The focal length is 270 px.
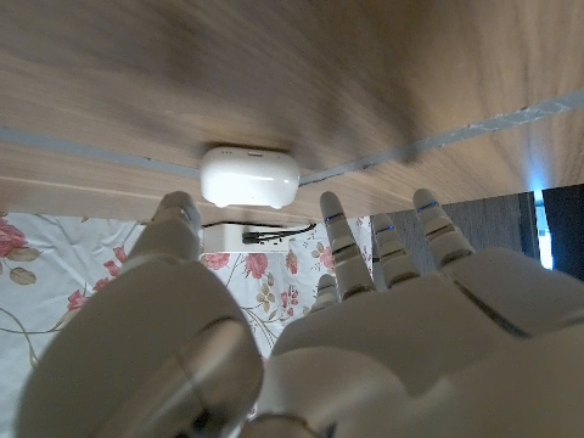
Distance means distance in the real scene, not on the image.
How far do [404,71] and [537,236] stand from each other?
1.491 m

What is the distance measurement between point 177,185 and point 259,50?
0.176 meters

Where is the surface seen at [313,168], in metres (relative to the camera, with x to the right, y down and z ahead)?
(0.017, -0.034, 0.201)

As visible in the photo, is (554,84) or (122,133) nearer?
(554,84)

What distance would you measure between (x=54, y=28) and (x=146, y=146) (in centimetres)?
8.1

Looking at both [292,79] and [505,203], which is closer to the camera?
[292,79]

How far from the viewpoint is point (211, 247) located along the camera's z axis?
1.555 ft

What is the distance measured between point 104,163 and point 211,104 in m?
0.111

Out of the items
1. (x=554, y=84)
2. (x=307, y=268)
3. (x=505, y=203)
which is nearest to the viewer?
(x=554, y=84)

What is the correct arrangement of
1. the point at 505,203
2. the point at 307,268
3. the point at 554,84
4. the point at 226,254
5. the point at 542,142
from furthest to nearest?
the point at 505,203 > the point at 307,268 > the point at 226,254 > the point at 542,142 > the point at 554,84

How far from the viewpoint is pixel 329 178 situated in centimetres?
22.4

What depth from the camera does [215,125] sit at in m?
0.139

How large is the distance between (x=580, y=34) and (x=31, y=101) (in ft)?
0.659

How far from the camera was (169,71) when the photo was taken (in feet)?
0.331

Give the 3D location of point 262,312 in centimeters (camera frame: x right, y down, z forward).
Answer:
(-5.6, 17.0, 54.3)

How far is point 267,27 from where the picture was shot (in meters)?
0.082

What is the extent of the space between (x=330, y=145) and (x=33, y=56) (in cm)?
12.3

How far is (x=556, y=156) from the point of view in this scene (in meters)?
0.176

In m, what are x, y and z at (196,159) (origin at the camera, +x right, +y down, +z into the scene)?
(-0.060, -0.035, 0.184)

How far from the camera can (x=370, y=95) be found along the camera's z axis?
112mm

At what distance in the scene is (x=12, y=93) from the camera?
0.116m

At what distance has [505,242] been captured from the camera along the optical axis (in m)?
1.192

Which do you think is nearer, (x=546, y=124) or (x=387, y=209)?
(x=546, y=124)
